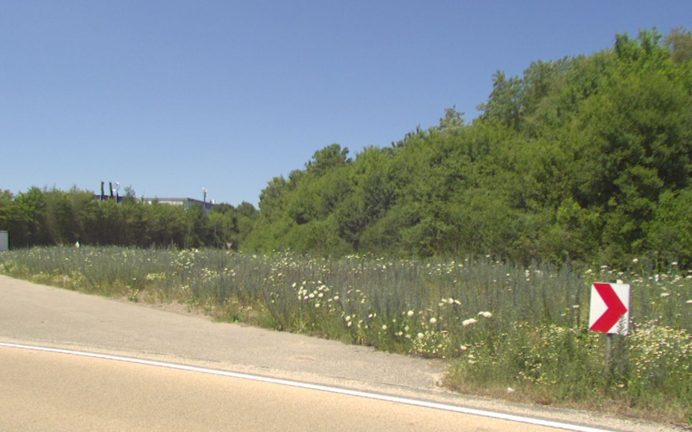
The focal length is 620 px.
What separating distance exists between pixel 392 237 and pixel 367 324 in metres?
35.4

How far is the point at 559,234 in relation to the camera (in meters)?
32.6

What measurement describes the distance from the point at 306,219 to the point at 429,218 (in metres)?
20.8

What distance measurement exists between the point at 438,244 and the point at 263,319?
3045cm

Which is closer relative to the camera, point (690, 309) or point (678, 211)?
point (690, 309)

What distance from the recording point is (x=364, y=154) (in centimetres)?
6474

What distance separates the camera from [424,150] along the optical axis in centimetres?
5383

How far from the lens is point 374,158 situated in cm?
6143

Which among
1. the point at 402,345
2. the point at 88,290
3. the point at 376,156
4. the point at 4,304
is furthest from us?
the point at 376,156

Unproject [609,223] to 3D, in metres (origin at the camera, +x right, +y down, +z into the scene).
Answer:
(12.58, 0.37, 31.10)

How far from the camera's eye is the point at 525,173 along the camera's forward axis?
3992cm

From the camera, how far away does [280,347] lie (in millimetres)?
9506

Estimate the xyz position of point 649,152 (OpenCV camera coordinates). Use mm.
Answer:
(14379, -2883, 31149)

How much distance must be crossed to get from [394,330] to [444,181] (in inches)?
1405

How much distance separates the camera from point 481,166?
44.0m

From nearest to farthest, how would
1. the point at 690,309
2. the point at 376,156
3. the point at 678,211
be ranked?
the point at 690,309
the point at 678,211
the point at 376,156

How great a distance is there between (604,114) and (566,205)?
16.9 ft

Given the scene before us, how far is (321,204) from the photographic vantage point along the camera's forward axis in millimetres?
59222

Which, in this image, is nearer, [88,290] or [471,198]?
[88,290]

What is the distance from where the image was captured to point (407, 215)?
43.2m

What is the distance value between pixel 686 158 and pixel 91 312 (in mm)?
27297

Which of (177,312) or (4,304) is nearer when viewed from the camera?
(177,312)

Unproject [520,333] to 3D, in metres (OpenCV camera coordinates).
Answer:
(2.26, 1.49, 8.25)
